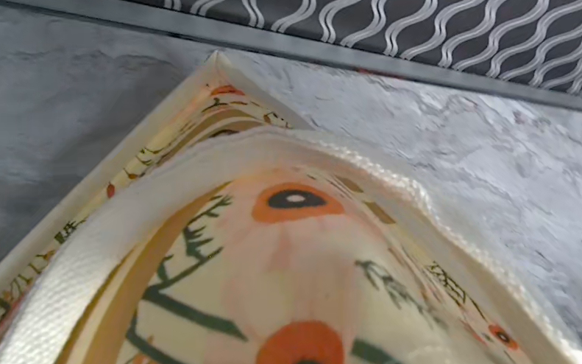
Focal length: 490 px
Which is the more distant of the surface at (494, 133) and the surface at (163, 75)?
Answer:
The surface at (494, 133).
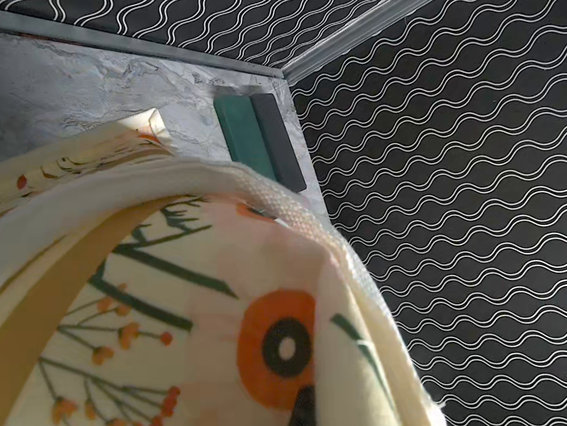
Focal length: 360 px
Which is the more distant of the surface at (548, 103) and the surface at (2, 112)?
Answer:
The surface at (548, 103).
